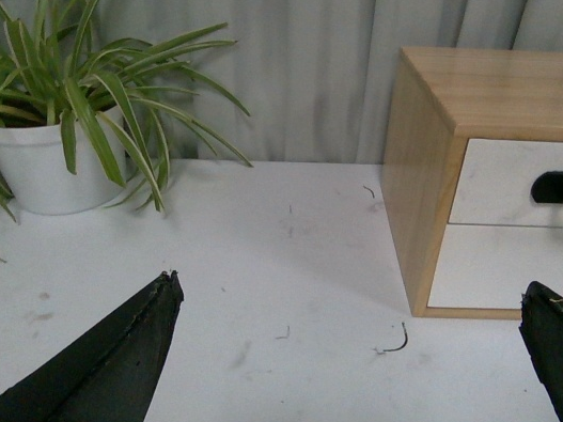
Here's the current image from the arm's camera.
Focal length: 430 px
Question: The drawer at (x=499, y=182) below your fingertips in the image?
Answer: no

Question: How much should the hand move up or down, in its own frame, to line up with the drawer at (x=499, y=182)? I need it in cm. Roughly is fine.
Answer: 10 cm down

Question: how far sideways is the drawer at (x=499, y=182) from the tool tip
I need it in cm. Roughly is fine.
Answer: 15 cm right

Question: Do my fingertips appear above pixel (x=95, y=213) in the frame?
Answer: no

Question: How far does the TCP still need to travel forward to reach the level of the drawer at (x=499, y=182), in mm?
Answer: 221 mm

